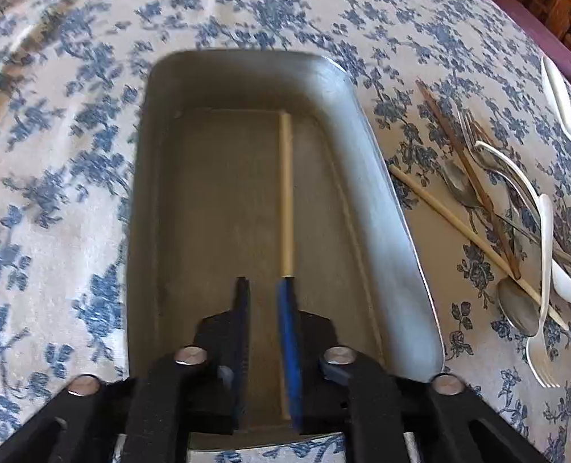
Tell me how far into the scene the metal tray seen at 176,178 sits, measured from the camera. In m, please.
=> 0.206 metres.
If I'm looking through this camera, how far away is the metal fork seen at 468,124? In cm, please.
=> 29.2 centimetres.
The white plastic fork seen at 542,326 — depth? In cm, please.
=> 19.8 centimetres.
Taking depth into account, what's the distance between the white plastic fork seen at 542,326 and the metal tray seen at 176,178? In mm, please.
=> 275 millimetres.
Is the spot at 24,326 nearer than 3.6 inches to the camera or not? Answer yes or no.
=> No.
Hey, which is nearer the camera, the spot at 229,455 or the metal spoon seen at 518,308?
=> The spot at 229,455.
